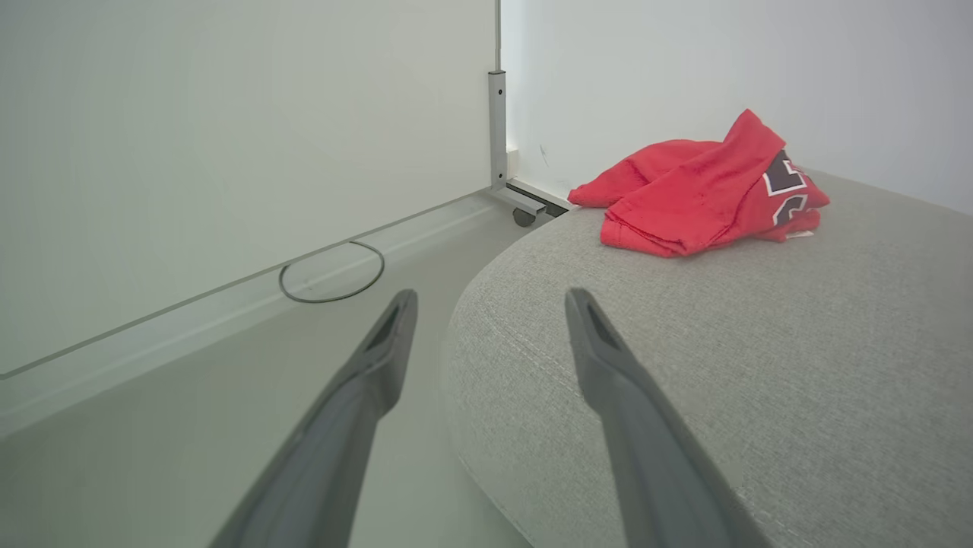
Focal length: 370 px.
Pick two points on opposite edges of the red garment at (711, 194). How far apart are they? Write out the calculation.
Real size ≈ 16.0 cm
Opposite edges: (601, 235), (793, 165)
Size in pixels = √((793 − 601)² + (235 − 165)²) = 204 px
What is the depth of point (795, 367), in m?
0.220
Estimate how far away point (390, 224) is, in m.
0.864
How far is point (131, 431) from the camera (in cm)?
53.6
